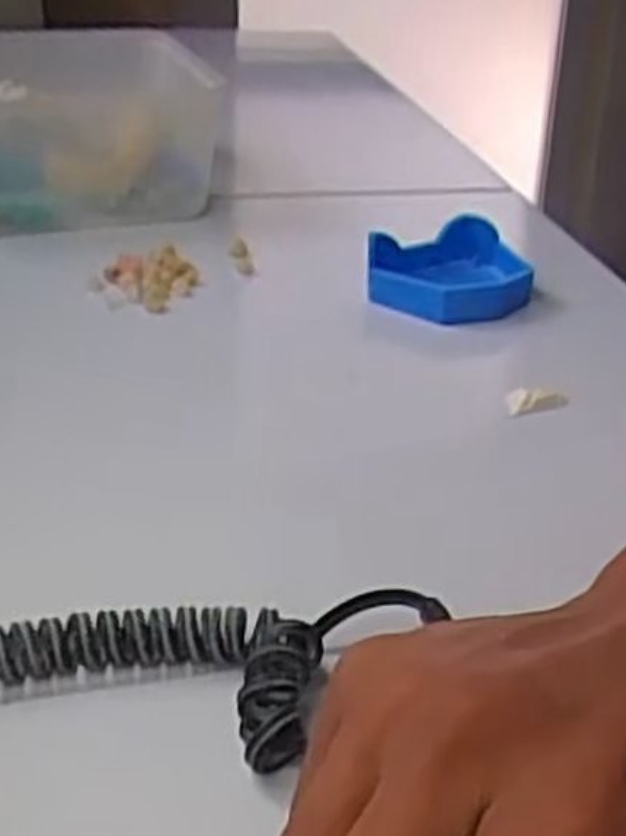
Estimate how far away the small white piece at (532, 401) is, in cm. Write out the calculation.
Edges: (506, 408), (566, 395)
True size ≈ 2.5 cm
Size in pixels = √((566 - 506)² + (408 - 395)²) = 61 px
Focal length ≈ 1130 px
Depth = focal length × true size / size in pixels = 1130 × 2.5 / 61 = 46.3 cm
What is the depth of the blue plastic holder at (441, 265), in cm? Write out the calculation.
Edges: (366, 288), (533, 269)
True size ≈ 8.3 cm
Size in pixels = √((533 - 366)² + (288 - 269)²) = 168 px
Depth = focal length × true size / size in pixels = 1130 × 8.3 / 168 = 55.8 cm
